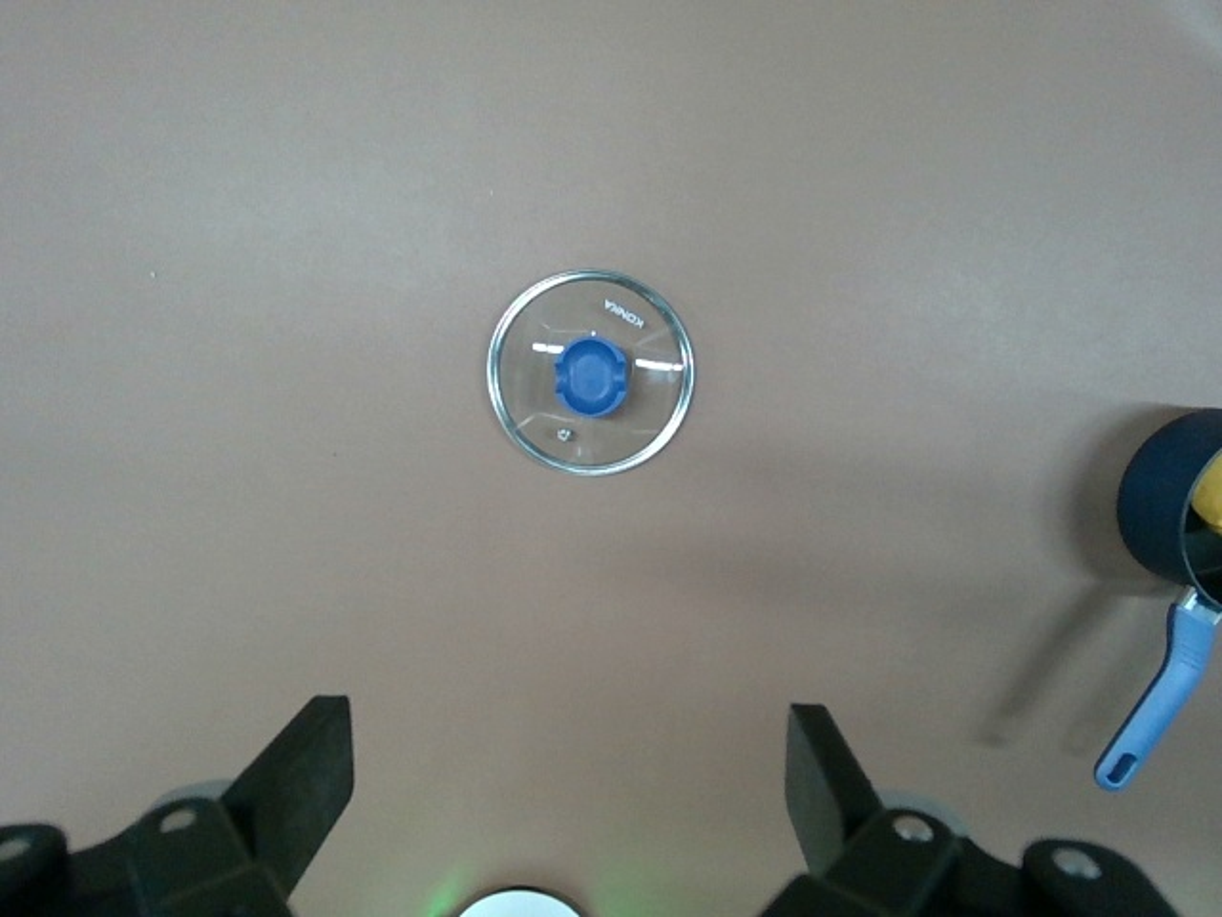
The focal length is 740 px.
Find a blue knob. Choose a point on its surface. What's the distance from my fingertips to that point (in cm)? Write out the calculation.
Where the fingertips would meet: pixel (570, 746), depth ≈ 16.4 cm
Blue knob: pixel (592, 367), depth ≈ 57.1 cm
Ahead = object depth - fingertip depth = 57.1 - 16.4 = 40.7 cm
Right of the fingertips ≈ -0.8 cm
Down from the fingertips ≈ -13.8 cm
Distance = sqrt(ahead^2 + right^2 + down^2) = sqrt(40.7^2 + (-0.8)^2 + (-13.8)^2) = 43.0 cm
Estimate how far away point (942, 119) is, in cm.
60.0
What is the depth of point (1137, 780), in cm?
70.8
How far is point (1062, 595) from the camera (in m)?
0.674
